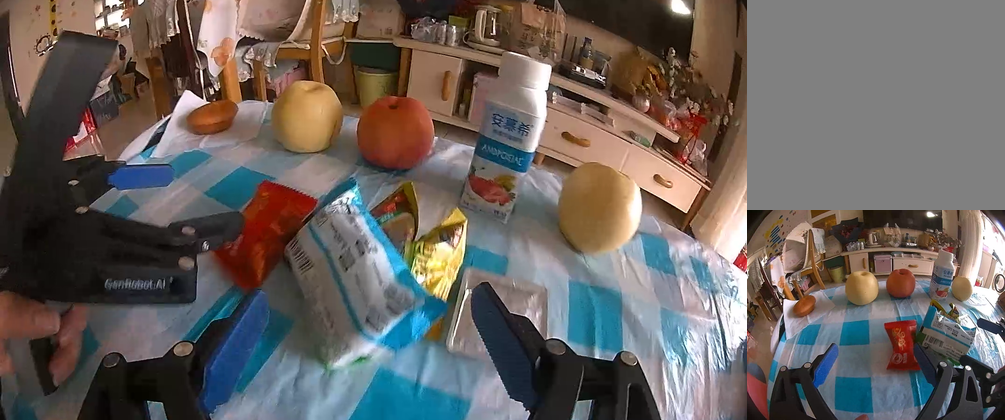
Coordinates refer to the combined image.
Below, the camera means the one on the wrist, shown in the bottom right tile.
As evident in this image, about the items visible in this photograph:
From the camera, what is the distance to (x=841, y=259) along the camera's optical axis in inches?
43.38

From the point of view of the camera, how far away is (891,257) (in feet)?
3.474

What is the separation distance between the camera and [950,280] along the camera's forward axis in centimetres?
18.1

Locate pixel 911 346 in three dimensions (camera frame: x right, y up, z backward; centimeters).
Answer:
(4.9, -4.2, -12.9)

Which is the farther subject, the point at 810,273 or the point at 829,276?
the point at 829,276

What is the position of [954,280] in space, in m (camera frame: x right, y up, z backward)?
(0.237, 0.111, -0.221)

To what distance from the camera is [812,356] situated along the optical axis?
14.5 centimetres

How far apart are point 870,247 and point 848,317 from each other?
116.6 centimetres

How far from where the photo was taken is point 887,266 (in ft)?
3.654

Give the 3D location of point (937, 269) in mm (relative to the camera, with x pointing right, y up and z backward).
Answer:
(144, 113, -182)

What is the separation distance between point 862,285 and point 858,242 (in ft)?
3.749

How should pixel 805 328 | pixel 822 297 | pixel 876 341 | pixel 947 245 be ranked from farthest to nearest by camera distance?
pixel 947 245 > pixel 822 297 > pixel 805 328 > pixel 876 341

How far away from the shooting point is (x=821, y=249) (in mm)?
859

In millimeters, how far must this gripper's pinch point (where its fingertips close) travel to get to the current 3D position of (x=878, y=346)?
32

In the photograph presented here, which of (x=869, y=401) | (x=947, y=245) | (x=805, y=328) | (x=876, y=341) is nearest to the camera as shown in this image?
(x=869, y=401)

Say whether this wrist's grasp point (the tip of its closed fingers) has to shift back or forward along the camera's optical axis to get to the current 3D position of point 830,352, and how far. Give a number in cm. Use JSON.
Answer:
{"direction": "back", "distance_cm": 4.0}

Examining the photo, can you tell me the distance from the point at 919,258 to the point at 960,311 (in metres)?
1.210

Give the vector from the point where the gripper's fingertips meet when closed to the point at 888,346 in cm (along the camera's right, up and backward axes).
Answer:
(2.0, -1.4, -2.6)

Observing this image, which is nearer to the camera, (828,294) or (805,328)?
(805,328)

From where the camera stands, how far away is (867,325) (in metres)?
0.191

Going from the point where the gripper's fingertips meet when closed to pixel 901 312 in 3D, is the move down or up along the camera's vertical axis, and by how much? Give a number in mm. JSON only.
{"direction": "up", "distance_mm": 43}

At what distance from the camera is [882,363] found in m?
0.138

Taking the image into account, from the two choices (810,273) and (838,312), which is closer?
(838,312)

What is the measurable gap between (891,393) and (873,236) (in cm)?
135.5

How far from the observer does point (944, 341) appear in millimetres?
119

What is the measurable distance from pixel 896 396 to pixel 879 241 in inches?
54.33

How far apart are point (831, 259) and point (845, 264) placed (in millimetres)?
202
